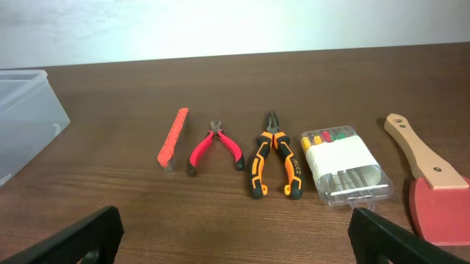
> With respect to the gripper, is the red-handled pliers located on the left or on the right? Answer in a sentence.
That's left.
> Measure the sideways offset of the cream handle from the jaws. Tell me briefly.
For the cream handle: 21.8 centimeters to the right.
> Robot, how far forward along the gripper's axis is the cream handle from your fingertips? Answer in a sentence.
I'd say 15.0 centimeters.
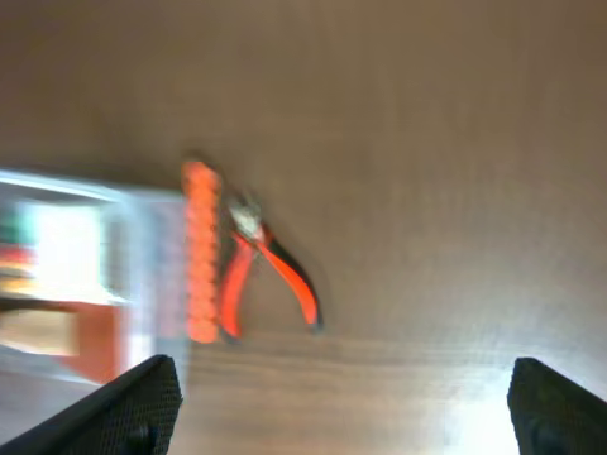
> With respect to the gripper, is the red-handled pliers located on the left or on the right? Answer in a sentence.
That's left.
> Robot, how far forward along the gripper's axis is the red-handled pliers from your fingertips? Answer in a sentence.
I'd say 19.0 centimeters.
